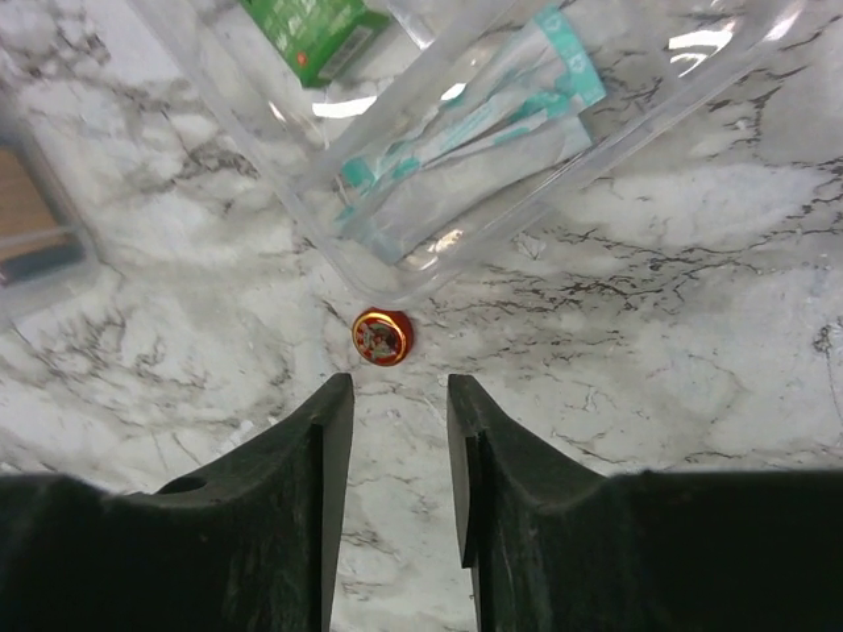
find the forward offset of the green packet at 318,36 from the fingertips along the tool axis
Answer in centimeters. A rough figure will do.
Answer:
about 9 centimeters
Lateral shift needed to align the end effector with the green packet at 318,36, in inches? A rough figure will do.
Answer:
1 inch to the left
